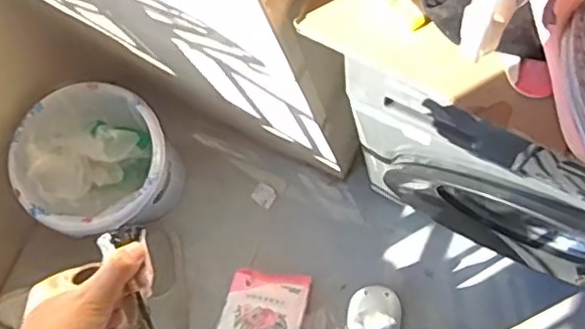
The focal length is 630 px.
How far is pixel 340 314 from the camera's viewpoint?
1333mm

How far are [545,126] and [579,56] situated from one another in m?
0.069

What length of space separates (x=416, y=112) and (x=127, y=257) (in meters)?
0.312

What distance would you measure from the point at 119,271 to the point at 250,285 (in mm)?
871

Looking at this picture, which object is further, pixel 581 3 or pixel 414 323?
pixel 414 323

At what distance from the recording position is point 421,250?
4.307 ft

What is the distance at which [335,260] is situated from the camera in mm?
1358

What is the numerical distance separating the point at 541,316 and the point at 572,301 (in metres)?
0.073

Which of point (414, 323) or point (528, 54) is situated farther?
point (414, 323)

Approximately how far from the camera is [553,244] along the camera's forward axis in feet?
3.203

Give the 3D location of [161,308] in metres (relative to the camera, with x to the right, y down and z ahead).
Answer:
(-0.264, 0.296, 1.355)

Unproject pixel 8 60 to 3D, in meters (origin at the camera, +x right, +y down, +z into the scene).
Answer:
(-0.496, -0.184, 1.209)

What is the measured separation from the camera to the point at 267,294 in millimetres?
1288

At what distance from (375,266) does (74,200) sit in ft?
1.965

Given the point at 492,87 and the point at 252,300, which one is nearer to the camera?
the point at 492,87

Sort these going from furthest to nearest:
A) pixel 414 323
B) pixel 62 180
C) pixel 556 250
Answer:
pixel 414 323 → pixel 62 180 → pixel 556 250

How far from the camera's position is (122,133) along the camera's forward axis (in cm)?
121.1

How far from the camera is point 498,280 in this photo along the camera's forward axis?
1.282m

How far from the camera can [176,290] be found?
4.496ft

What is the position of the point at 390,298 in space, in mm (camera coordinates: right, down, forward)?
(199, 271, 1260)

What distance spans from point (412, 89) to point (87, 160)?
792 millimetres

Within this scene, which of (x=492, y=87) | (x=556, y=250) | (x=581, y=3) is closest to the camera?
(x=581, y=3)

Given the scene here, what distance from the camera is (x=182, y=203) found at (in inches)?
55.57
